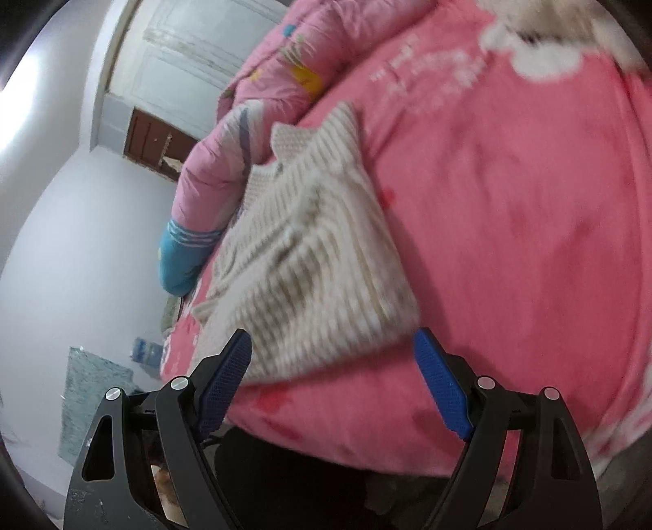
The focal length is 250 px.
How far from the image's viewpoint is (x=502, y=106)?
125 millimetres

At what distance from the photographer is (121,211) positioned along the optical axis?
1.908 metres

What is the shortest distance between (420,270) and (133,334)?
2.412 meters

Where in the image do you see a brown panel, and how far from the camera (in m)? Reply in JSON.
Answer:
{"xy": [151, 139], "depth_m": 1.972}

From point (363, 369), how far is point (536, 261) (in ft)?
0.395

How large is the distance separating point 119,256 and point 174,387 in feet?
8.640

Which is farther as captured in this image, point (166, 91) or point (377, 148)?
point (166, 91)

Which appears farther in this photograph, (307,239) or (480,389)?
(307,239)

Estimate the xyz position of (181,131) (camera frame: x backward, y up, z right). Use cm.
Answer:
(-203.8, 146.3, -162.2)

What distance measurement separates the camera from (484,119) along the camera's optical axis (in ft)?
0.450

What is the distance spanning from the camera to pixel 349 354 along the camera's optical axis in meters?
0.153

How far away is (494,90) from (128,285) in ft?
8.608

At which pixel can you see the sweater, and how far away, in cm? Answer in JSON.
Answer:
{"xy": [310, 269], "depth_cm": 19.6}

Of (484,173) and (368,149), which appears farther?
(368,149)

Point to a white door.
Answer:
(183, 61)

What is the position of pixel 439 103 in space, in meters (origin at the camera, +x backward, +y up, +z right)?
(-0.187, 0.158, 0.103)

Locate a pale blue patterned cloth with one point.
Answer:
(90,391)

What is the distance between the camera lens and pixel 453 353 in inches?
4.30

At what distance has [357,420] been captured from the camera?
14.2 centimetres

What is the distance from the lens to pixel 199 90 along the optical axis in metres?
1.717

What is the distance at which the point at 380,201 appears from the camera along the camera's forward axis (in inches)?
7.87
